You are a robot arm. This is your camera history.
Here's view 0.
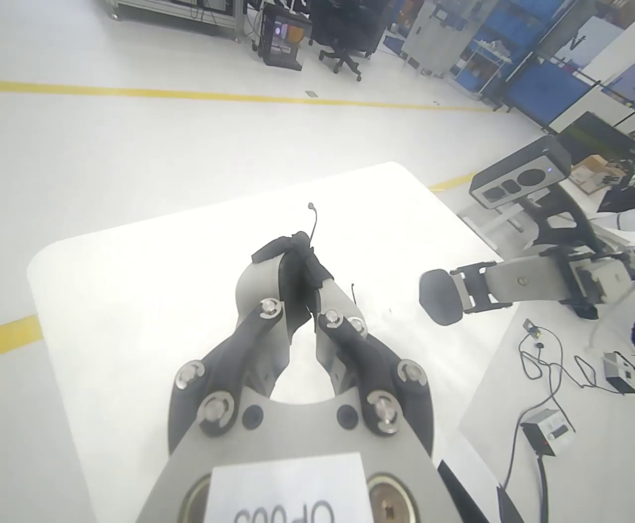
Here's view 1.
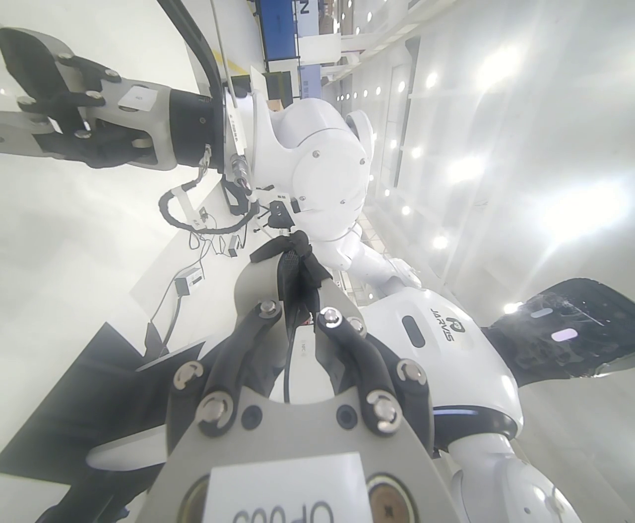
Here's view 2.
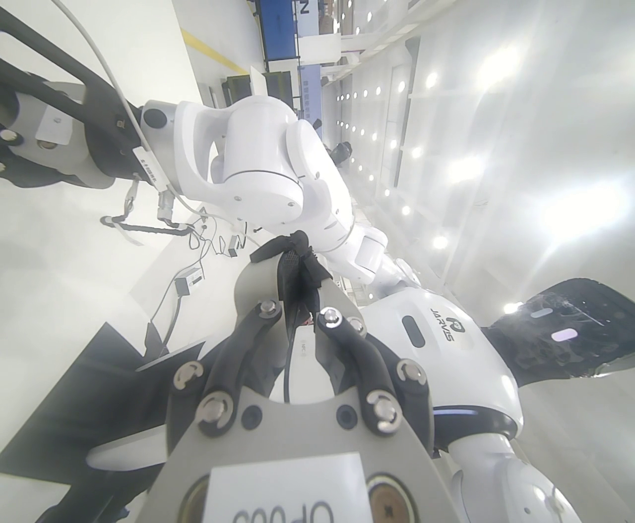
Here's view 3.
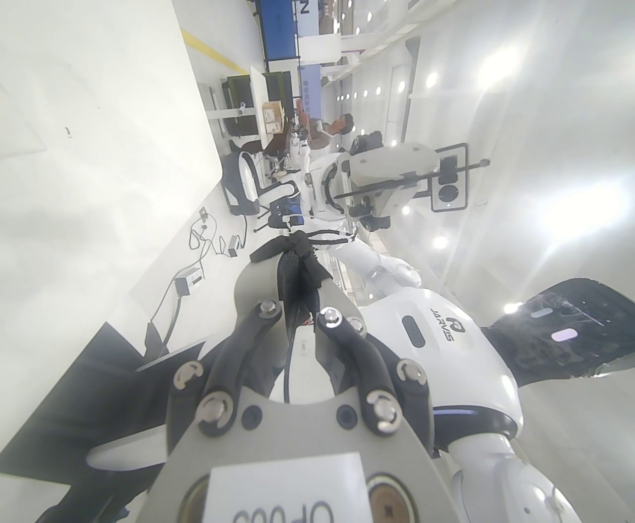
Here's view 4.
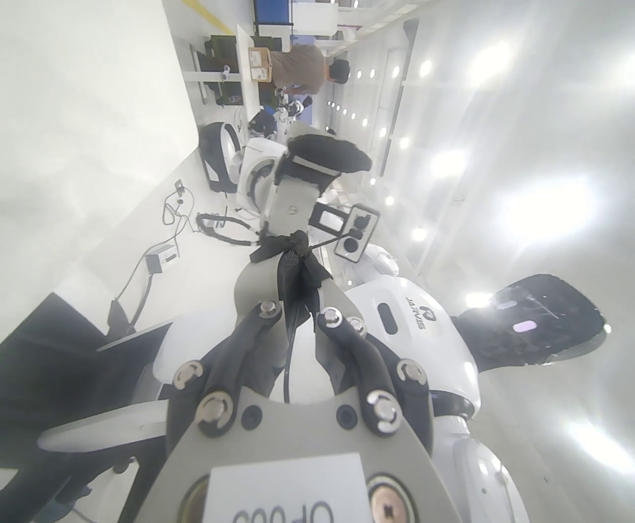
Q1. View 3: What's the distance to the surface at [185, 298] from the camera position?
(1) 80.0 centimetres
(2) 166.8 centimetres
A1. 2

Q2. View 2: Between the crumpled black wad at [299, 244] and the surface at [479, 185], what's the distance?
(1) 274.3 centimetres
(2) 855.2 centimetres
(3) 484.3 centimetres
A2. 3

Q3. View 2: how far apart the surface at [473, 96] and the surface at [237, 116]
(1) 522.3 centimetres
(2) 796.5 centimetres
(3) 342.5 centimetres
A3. 1

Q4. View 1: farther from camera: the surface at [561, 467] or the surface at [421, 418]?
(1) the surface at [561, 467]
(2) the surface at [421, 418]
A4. 1

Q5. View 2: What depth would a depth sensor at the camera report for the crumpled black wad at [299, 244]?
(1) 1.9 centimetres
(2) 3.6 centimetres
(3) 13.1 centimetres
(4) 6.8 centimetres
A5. 3

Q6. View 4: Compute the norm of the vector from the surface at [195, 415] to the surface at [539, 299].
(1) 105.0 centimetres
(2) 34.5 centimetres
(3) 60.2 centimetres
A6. 3

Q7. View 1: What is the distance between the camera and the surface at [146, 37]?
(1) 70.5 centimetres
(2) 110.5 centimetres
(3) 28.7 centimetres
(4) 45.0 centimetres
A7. 4

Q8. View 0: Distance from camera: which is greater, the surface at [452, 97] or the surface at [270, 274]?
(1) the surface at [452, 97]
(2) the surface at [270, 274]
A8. 1

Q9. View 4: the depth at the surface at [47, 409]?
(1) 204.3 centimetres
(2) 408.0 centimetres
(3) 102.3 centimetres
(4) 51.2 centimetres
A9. 4

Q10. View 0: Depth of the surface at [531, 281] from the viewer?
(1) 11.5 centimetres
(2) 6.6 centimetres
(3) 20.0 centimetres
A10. 3

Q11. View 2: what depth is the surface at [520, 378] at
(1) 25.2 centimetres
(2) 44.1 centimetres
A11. 2

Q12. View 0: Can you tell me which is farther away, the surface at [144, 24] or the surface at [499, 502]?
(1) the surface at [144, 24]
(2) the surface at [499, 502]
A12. 1

